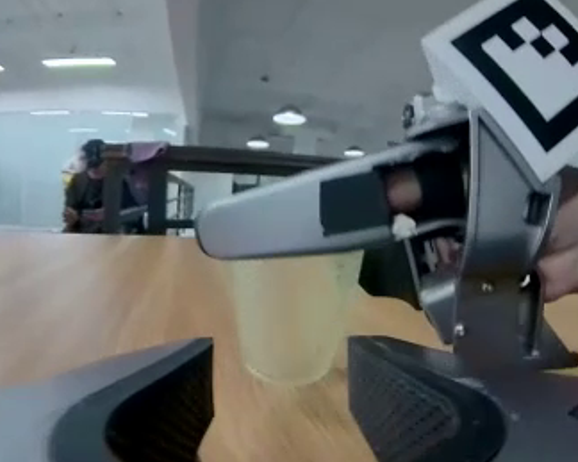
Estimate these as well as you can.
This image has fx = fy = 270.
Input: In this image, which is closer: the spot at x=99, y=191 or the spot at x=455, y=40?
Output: spot at x=455, y=40
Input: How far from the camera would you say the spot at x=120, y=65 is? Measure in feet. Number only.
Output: 13.7
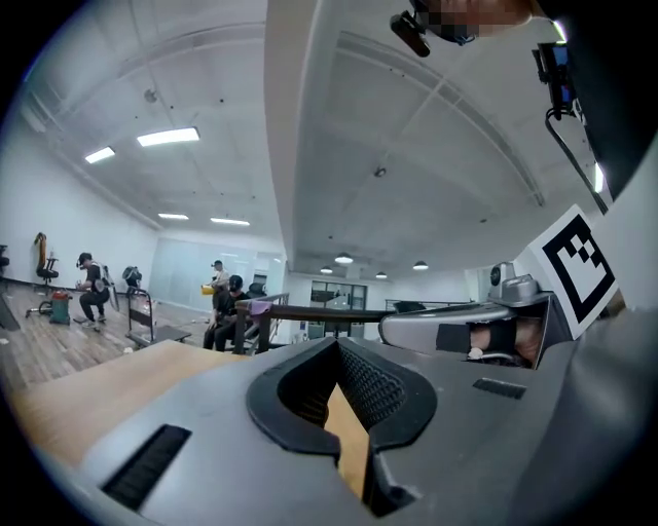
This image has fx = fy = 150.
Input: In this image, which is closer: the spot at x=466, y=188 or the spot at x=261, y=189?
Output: spot at x=466, y=188
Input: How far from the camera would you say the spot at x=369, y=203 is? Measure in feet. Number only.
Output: 12.1
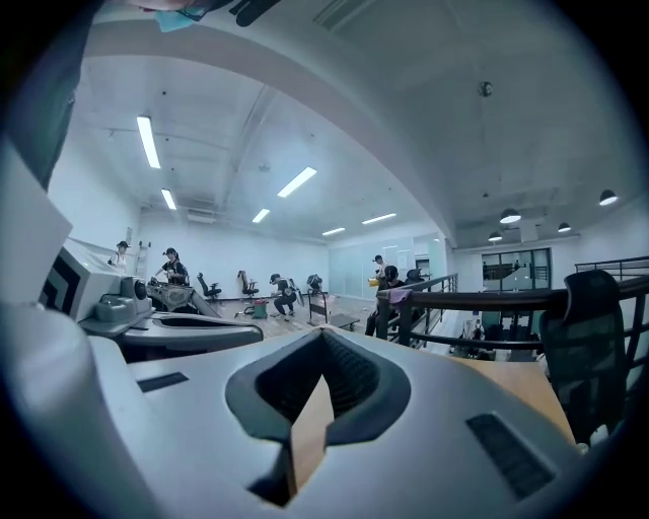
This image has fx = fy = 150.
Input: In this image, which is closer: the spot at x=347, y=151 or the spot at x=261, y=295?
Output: spot at x=347, y=151
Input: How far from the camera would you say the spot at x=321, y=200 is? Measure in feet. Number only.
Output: 16.5
